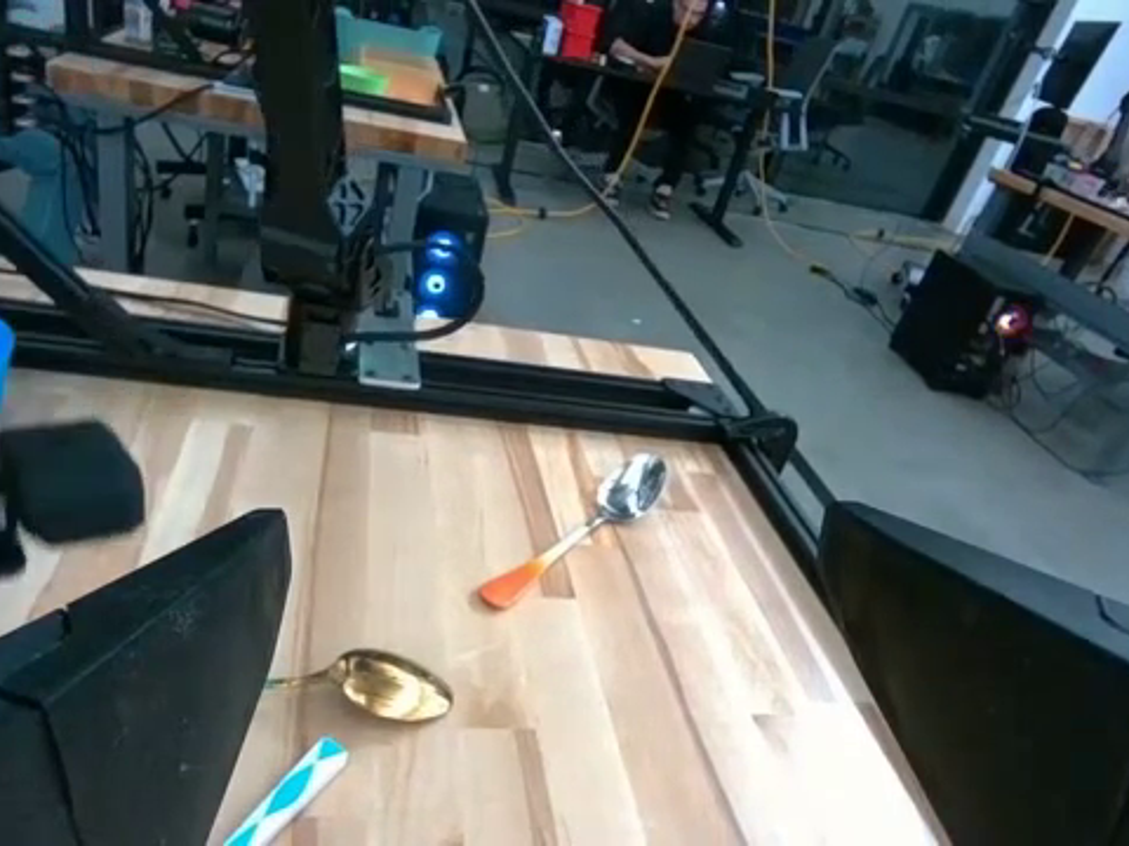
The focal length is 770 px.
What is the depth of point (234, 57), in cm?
152.0
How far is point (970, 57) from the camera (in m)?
4.904
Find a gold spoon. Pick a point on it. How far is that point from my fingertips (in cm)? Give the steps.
Where the fingertips would meet: at (577, 551), depth ≈ 10.9 cm
Gold spoon: at (382, 680), depth ≈ 39.3 cm
Ahead = object depth - fingertip depth = 39.3 - 10.9 = 28.4 cm
Right of the fingertips ≈ -7.2 cm
Down from the fingertips ≈ 11.5 cm
Total distance = √(ahead² + right² + down²) = √(28.4² + (-7.2)² + 11.5²) = 31.5 cm
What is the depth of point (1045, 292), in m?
3.197
